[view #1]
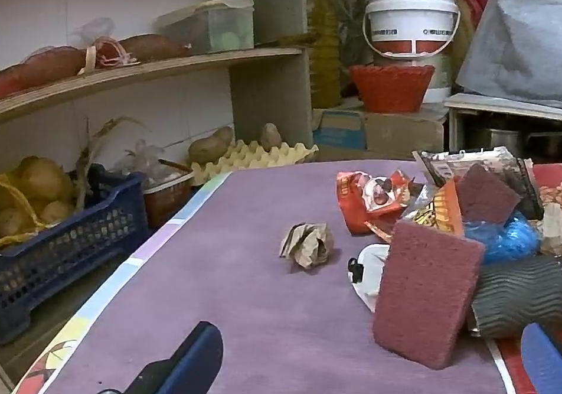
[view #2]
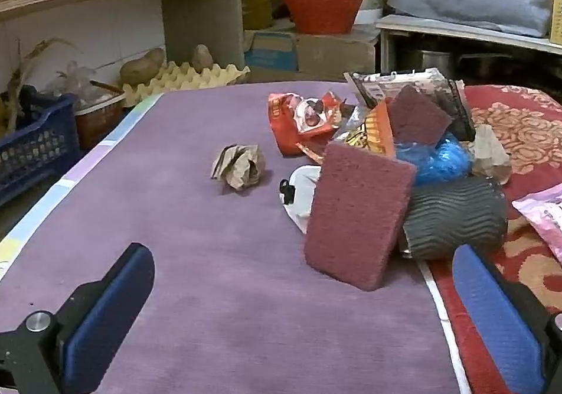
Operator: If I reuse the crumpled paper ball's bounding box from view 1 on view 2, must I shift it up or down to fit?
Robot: up
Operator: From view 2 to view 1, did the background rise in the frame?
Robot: no
